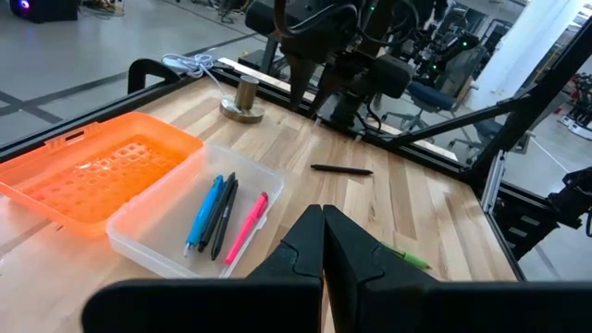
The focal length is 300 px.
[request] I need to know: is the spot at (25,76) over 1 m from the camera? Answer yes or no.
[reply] yes
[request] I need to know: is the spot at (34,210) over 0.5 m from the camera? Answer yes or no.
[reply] no
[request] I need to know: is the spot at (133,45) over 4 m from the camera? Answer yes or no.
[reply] no
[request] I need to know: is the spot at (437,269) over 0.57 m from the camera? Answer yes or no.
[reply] no
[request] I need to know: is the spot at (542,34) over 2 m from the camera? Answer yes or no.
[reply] yes
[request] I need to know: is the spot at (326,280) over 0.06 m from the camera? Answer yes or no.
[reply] yes
